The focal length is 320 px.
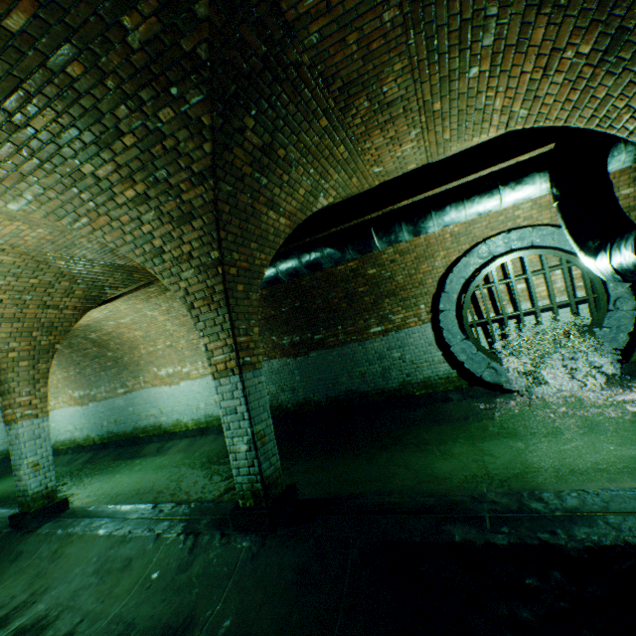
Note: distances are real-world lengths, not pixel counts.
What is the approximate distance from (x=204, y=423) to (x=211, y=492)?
4662mm

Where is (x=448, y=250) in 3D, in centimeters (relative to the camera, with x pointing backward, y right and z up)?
(-721, 296, 152)

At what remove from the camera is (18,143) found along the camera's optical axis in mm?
2889

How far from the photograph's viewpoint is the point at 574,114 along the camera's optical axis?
3182 millimetres

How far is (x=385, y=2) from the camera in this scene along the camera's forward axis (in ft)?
8.11

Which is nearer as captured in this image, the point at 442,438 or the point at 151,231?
the point at 151,231

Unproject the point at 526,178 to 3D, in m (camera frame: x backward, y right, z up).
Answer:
(-4.70, 3.08, 2.06)

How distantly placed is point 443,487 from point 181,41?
545 cm

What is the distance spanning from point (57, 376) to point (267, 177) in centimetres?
1445

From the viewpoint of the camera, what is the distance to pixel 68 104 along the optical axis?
262 centimetres

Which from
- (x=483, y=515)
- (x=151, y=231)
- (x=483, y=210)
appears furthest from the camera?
(x=483, y=210)

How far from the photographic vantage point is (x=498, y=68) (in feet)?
10.0

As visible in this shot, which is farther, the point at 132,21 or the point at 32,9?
the point at 132,21

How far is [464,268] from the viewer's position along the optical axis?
7.04 meters

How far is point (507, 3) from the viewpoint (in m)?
2.43

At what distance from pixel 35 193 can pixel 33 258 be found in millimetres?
2374

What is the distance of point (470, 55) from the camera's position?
2.97 meters

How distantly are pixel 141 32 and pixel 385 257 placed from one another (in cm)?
608

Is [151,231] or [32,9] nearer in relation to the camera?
[32,9]

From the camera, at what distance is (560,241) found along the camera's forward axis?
6.36 meters

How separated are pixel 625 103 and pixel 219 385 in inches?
191

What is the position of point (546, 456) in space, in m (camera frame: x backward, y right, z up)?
(-4.82, 3.45, -2.10)

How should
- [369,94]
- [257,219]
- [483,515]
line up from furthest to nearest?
[257,219] > [369,94] > [483,515]
